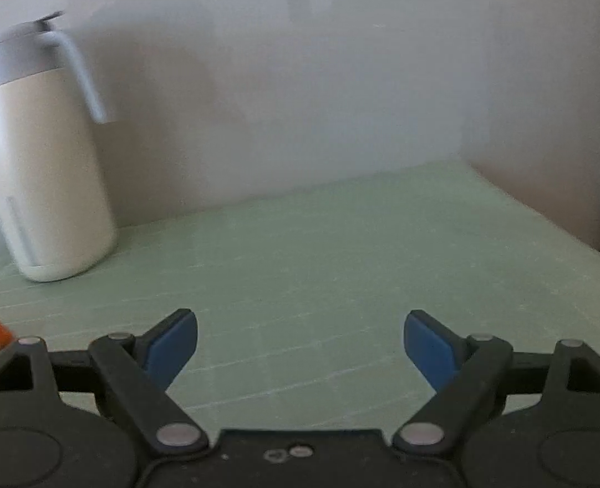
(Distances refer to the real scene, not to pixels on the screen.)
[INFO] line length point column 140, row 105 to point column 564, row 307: 47 cm
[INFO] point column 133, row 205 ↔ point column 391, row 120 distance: 35 cm
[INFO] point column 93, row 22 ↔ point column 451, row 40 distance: 46 cm
